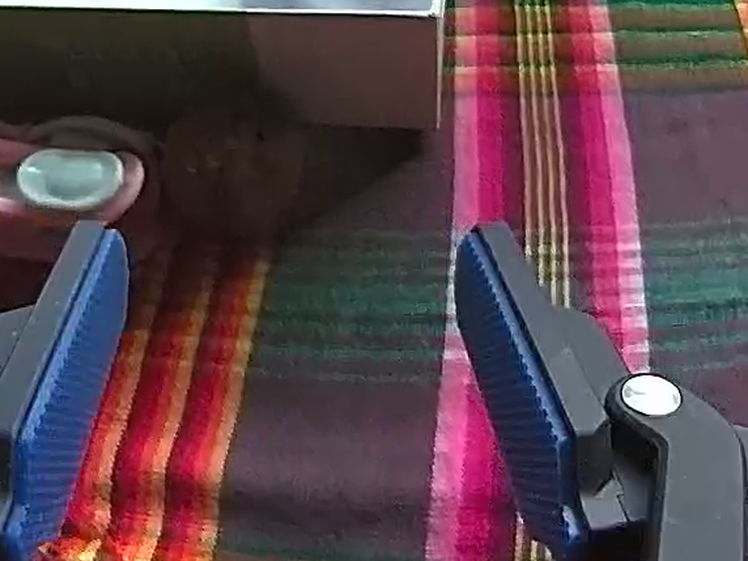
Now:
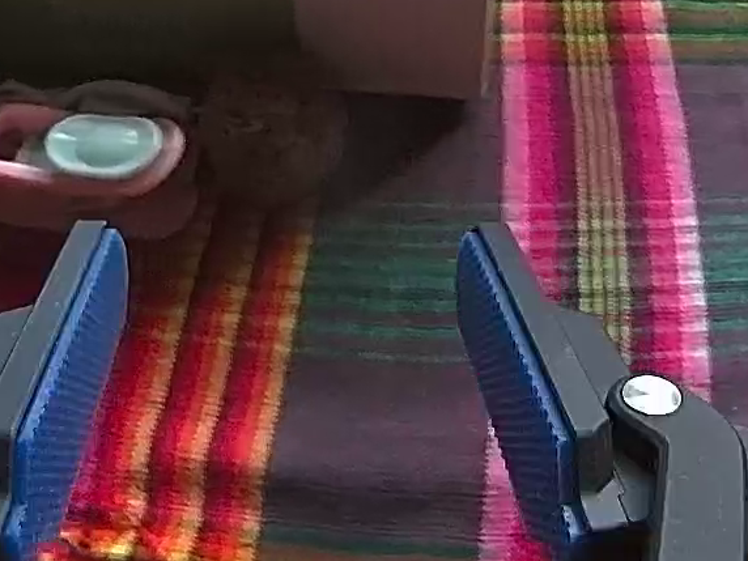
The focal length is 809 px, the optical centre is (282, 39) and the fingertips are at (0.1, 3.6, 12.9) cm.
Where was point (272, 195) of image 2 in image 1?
[229, 226]
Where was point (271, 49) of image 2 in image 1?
[231, 86]
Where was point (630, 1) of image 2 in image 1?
[582, 33]
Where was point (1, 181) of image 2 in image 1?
out of view
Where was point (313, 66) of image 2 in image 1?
[271, 101]
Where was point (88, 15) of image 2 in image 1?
[59, 54]
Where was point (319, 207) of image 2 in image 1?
[275, 236]
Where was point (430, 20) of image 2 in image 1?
[384, 55]
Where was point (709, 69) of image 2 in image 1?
[658, 98]
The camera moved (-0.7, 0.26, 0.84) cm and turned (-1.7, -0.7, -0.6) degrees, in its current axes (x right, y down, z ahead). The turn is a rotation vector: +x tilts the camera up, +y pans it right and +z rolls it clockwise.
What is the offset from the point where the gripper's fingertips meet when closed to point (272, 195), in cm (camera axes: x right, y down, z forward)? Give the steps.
Match in image 1: (229, 226)
Lens distortion: small
Without the rotation = (229, 226) rotated by (1.7, 0.7, 0.6) degrees = (237, 200)
Parallax in x = 237 - 272 = -35 px
Pixels from centre = 237 - 282 = -45 px
Depth = (focal length · move right - pixels from centre · move ahead) / parallax = (809 · (-0.7) - (-45) · 0.84) / (-35) = (-566.3 - (-37.8)) / (-35) = -528.5 / (-35) = 15.1 cm
Right of the camera = (x - centre x) · depth / focal length = (272 - 282) · 15.1 / 809 = -0.2 cm
Down from the camera = (y - centre y) · depth / focal length = (195 - 39) · 15.1 / 809 = 2.9 cm
From the fingertips = (right, down, depth) - fingertips = (-0.2, 2.9, 15.1) - (0.1, 3.6, 12.9) = (-0.3, -0.7, 2.2) cm
If I closed now, would that point be between the fingertips? no
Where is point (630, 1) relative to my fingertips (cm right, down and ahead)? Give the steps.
Match in image 1: (582, 33)
Lens distortion: too large to triangulate
Depth ≈ 18.1 cm
Right of the camera ≈ 8.4 cm
Down from the camera ≈ -0.9 cm
From the fingertips = (right, down, depth) - fingertips = (8.4, -0.9, 18.1) - (0.1, 3.6, 12.9) = (8.3, -4.5, 5.2) cm
If I closed now, would that point be between the fingertips? no
